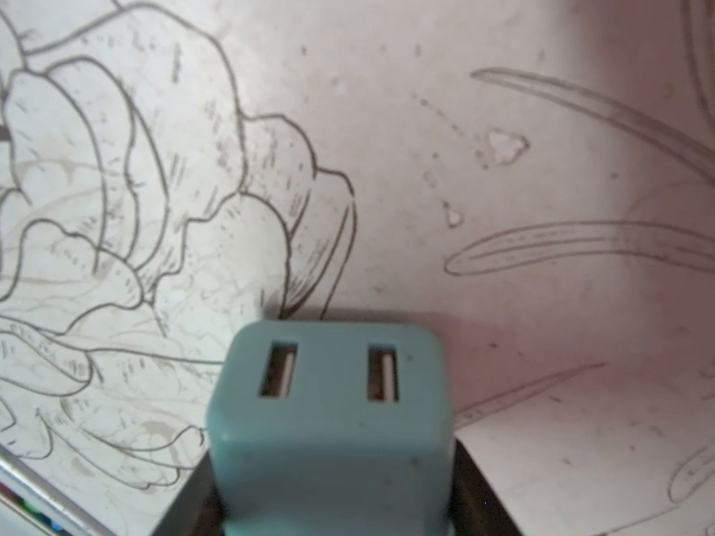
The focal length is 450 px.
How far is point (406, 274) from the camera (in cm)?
8.5
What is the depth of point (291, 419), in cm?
7.1
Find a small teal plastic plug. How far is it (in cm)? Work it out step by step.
Location: (330, 407)
Endpoints: (210, 456), (451, 464)
Span in the image = sqrt((451 - 210)^2 + (464 - 456)^2) = 241 px
Real span: about 3.9 cm
Distance = focal length * real span / span in the image = 450 * 3.9 / 241 = 7.3 cm
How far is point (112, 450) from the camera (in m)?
0.124
